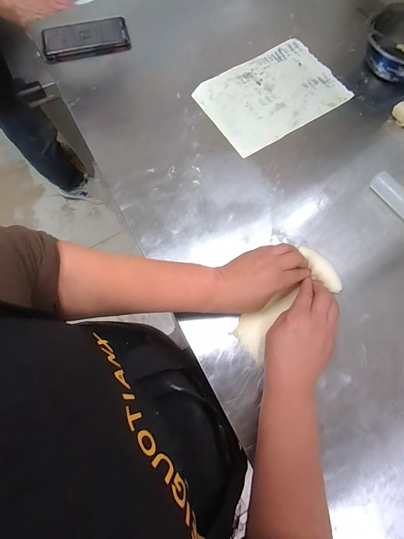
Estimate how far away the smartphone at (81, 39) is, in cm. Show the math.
Edge pixels: (42, 47), (128, 33)
True size across the view ≈ 17.3 cm
Size in pixels = √((128 − 42)² + (47 − 33)²) = 87 px
Focal length ≈ 300 px
Distance = focal length × true size ÷ size in pixels = 300 × 17.3 ÷ 87 = 59.7 cm
